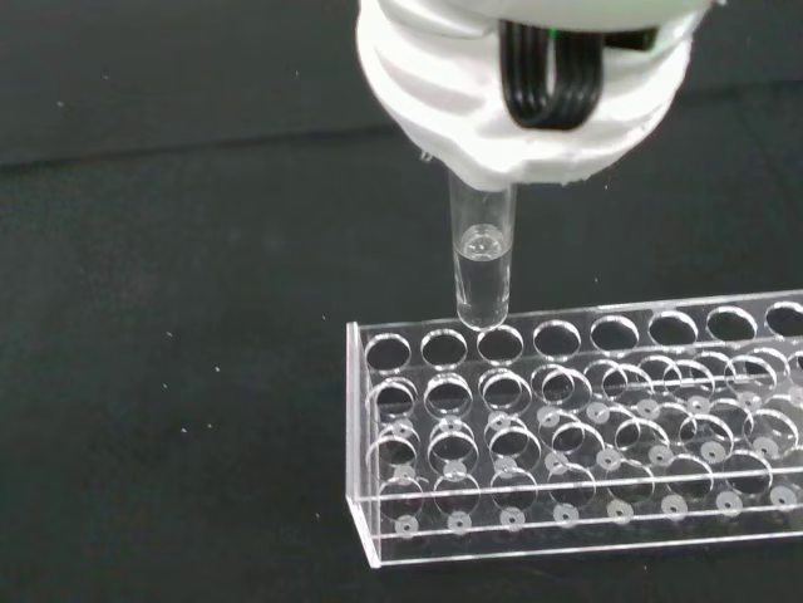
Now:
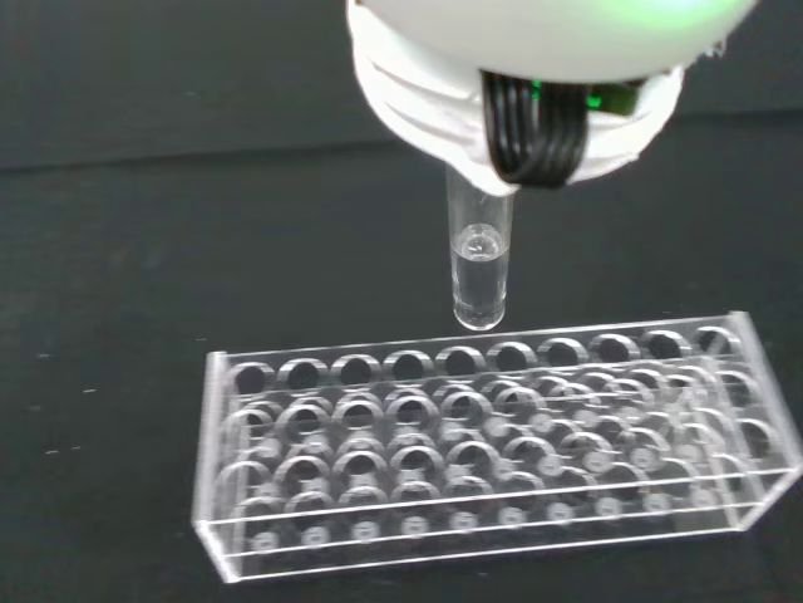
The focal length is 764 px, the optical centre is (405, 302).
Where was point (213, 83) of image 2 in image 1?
[327, 59]
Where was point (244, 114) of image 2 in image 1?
[359, 89]
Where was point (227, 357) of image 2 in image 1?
[361, 329]
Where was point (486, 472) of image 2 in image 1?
[644, 455]
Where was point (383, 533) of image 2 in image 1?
[533, 518]
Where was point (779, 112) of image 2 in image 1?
out of view
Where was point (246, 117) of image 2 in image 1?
[362, 91]
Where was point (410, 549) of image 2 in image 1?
[560, 538]
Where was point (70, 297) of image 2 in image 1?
[197, 275]
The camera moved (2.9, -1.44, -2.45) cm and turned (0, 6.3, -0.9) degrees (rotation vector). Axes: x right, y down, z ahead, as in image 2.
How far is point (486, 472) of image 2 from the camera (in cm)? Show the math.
In image 1: (644, 455)
Lens distortion: small
Without the rotation = (644, 455) rotated by (0, -6.3, 0.9) degrees = (552, 454)
Shift in x = 552 - 486 = 66 px
Pixels from centre = 552 - 405 = 147 px
Depth = (focal length · move right - pixels from centre · move ahead) / shift = (764 · 2.9 - 147 · (-2.45)) / 66 = (2215.6 - (-360.15)) / 66 = 2575.75 / 66 = 39.0 cm
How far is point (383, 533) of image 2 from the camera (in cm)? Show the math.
In image 1: (533, 518)
Lens distortion: small
Without the rotation = (533, 518) rotated by (0, -6.3, 0.9) degrees = (445, 517)
Shift in x = 445 - 383 = 62 px
Pixels from centre = 445 - 405 = 40 px
Depth = (focal length · move right - pixels from centre · move ahead) / shift = (764 · 2.9 - 40 · (-2.45)) / 62 = (2215.6 - (-98)) / 62 = 2313.6 / 62 = 37.3 cm
